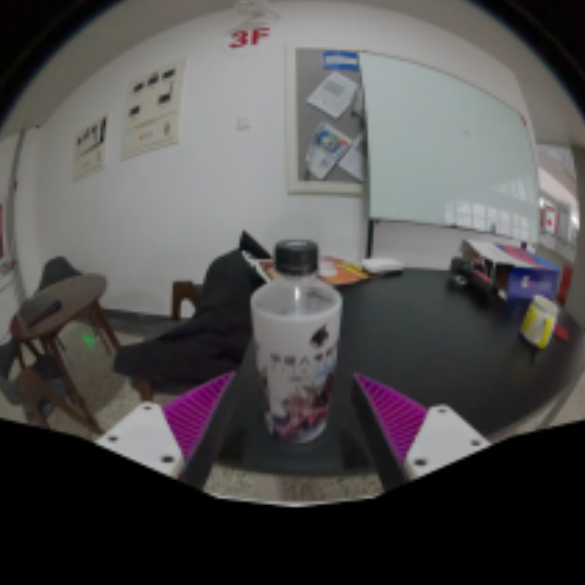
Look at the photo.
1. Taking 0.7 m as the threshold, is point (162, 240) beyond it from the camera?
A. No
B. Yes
B
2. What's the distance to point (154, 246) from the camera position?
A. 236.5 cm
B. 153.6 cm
B
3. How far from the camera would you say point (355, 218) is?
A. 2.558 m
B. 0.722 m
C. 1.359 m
C
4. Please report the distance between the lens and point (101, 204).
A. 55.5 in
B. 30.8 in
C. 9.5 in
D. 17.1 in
A
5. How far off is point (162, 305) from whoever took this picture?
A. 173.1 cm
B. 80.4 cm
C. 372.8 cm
A
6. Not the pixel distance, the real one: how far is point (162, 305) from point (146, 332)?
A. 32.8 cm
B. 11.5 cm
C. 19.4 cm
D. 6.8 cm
A
